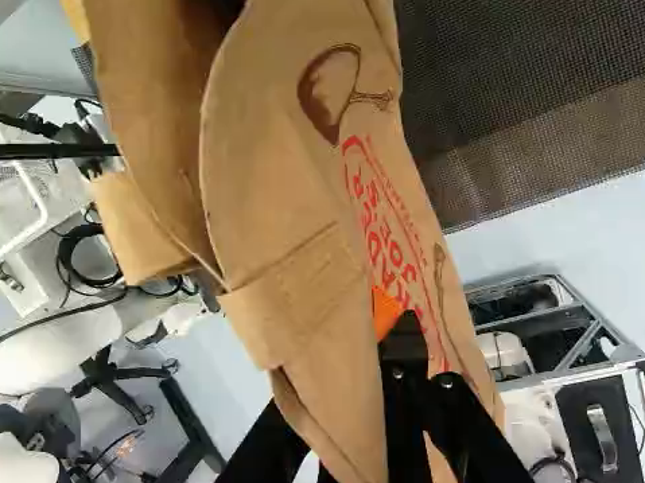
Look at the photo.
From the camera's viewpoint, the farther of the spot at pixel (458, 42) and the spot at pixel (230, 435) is the spot at pixel (230, 435).
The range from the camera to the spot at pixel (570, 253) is 991 mm.
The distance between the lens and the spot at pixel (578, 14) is 360 mm.
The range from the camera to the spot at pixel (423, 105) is 453 mm.
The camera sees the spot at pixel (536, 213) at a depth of 993 mm.
